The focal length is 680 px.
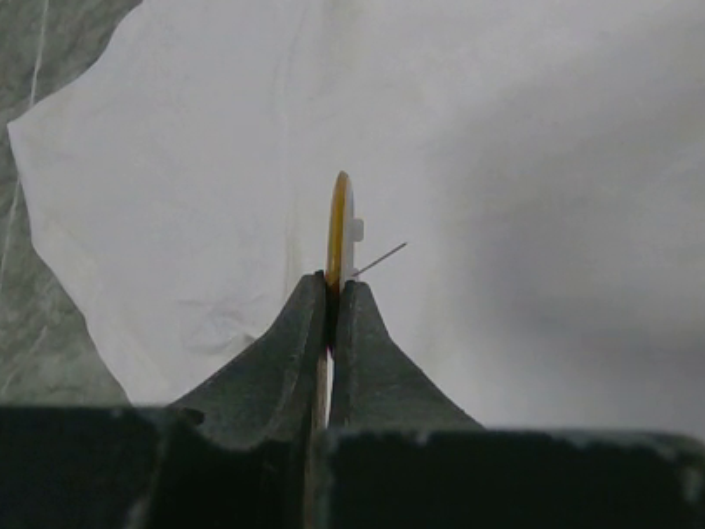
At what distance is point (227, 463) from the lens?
4.2 centimetres

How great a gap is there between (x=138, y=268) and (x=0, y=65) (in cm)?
15.9

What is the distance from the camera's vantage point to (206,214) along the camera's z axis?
292 millimetres

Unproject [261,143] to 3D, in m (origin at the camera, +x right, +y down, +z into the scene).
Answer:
(-0.037, -0.050, 0.280)

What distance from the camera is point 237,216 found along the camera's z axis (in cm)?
28.4

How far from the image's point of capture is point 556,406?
21.9 cm

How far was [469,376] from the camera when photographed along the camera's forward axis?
9.19 inches

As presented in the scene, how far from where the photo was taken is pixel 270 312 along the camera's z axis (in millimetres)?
274

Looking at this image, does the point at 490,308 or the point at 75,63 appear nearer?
the point at 490,308

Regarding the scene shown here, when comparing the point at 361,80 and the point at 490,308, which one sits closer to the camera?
the point at 490,308

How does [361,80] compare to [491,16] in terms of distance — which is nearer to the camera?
[491,16]

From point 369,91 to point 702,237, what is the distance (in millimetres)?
128

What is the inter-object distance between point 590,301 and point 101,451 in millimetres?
201

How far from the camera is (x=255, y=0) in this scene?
284 millimetres

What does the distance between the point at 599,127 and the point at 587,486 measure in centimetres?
20.4

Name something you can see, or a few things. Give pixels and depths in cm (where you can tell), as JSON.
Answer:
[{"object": "brooch", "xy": [336, 221]}, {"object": "shirt", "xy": [597, 56], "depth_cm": 21.7}]

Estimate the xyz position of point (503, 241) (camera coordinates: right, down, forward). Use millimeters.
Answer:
(51, -8, 230)

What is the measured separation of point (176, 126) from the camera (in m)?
0.303
